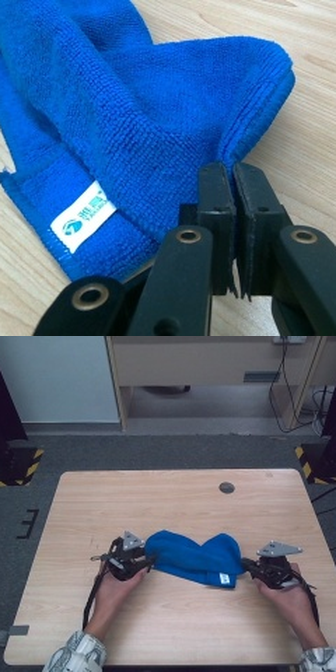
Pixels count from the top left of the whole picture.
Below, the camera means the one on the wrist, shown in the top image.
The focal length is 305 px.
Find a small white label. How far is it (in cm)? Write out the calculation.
Location: (81, 214)
Edge pixels: (60, 240), (105, 196)
Size in the image = sqrt((105 - 60)**2 + (240 - 196)**2) = 63 px
Actual size ~ 2.8 cm
Depth = focal length * actual size / size in the image = 305 * 2.8 / 63 = 13.6 cm
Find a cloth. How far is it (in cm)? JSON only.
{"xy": [114, 119], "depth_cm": 12.4}
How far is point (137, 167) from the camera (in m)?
0.122
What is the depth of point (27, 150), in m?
0.165
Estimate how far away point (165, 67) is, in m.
0.185
